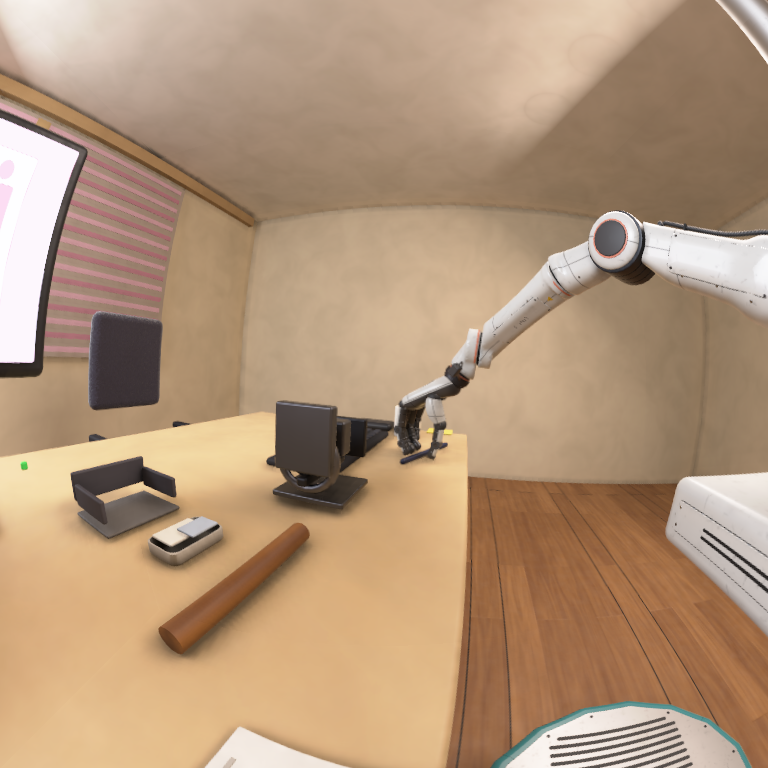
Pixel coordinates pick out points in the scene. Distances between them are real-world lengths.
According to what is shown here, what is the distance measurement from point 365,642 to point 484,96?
2.355m

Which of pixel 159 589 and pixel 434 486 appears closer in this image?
pixel 159 589

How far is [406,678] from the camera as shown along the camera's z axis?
0.171 m

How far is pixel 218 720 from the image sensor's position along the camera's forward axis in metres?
0.109

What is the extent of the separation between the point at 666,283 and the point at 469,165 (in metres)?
2.332

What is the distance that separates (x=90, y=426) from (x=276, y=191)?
266.3 cm

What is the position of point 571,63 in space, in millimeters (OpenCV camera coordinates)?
(983, -1679, 957)

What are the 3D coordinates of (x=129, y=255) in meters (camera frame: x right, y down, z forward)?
(-1.947, -0.983, 1.897)

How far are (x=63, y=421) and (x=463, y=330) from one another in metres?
3.350

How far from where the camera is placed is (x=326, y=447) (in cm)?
44.1

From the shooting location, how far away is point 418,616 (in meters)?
0.245

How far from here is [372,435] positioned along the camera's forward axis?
93.1 centimetres

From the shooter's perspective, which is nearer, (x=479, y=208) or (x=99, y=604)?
(x=99, y=604)

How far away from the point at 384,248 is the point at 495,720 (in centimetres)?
347.5

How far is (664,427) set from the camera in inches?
98.42

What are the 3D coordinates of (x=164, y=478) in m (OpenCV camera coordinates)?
(-0.306, 0.132, 0.383)

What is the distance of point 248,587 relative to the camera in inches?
9.46

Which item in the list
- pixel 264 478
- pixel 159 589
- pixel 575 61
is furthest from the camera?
pixel 575 61

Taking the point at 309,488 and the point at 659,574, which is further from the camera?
the point at 659,574

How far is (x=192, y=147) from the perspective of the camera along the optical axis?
1.875 metres

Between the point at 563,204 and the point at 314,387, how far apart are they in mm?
3087

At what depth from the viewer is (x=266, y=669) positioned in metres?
0.165

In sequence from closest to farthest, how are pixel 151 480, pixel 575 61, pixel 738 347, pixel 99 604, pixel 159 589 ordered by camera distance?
pixel 99 604 → pixel 159 589 → pixel 151 480 → pixel 575 61 → pixel 738 347
